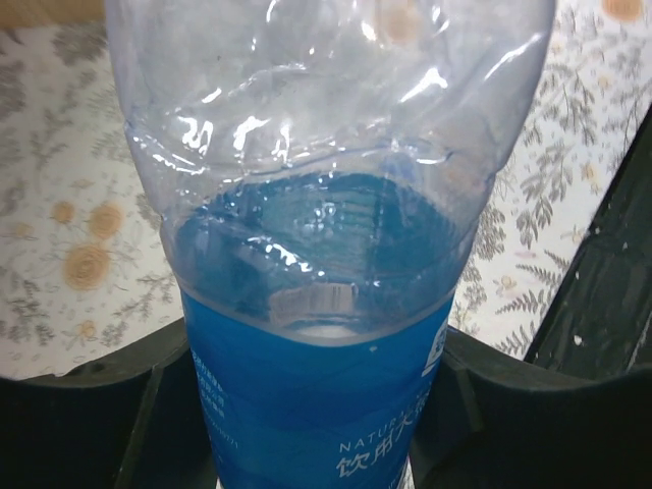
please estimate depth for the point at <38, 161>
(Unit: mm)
about 354 millimetres

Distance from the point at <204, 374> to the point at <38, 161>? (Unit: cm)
about 37.2 centimetres

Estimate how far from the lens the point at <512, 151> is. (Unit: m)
about 0.351 metres

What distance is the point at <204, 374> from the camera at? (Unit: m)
about 0.079 metres

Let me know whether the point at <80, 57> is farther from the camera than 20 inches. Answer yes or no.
no

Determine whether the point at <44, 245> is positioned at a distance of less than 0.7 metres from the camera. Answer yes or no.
yes

